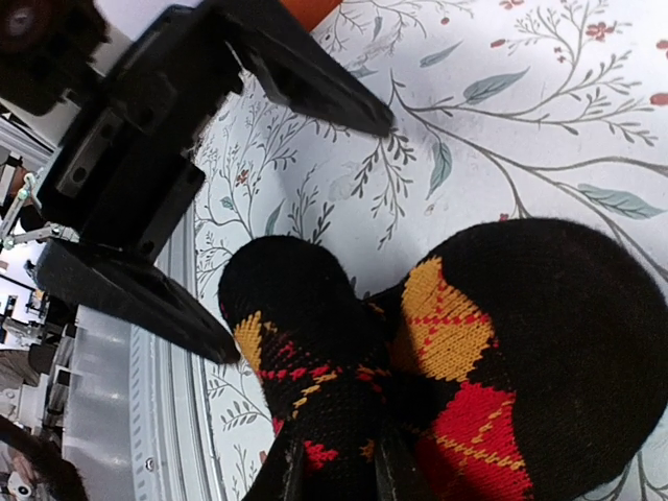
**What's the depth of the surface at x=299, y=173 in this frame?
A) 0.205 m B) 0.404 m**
A) 0.205 m

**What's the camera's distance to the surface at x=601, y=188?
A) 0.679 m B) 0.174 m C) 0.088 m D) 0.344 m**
C) 0.088 m

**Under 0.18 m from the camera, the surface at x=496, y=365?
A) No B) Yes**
B) Yes

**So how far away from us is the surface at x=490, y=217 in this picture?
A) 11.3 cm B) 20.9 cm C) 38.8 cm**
A) 11.3 cm

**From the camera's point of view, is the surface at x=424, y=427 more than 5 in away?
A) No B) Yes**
A) No

